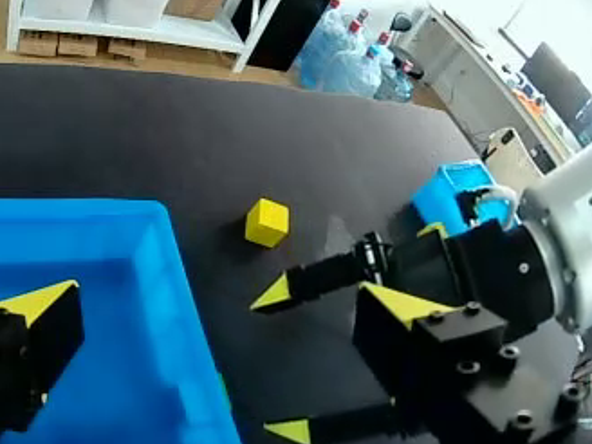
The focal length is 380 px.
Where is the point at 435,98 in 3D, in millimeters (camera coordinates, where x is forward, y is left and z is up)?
(3230, -1336, 1066)

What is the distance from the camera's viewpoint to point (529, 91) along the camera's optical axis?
2.47 meters

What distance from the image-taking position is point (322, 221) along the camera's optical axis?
0.43m

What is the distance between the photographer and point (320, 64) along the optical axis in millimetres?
1810

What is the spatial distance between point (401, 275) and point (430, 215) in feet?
1.11

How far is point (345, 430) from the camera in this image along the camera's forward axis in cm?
21.3

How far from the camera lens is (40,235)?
0.678ft

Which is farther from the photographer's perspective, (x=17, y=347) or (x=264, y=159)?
(x=264, y=159)

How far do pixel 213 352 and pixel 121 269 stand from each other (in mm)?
95

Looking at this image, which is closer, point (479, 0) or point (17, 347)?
point (17, 347)

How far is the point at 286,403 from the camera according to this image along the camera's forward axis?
0.29 m

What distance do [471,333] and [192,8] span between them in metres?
1.78

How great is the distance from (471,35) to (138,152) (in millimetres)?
2997

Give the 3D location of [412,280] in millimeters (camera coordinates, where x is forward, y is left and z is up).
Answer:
(213, -68, -36)

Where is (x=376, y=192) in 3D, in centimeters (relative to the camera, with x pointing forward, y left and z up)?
(51.8, -11.1, 3.8)

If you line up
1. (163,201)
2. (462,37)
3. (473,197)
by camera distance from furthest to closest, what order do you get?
(462,37), (163,201), (473,197)

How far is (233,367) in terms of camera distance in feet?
0.93

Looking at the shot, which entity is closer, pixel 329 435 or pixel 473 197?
pixel 329 435

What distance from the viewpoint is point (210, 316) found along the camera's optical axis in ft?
0.96

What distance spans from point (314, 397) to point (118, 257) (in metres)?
0.20

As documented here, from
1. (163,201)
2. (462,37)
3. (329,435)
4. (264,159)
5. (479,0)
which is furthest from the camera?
(479,0)

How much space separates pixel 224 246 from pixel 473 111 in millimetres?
3288

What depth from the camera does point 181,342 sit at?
22.5 cm
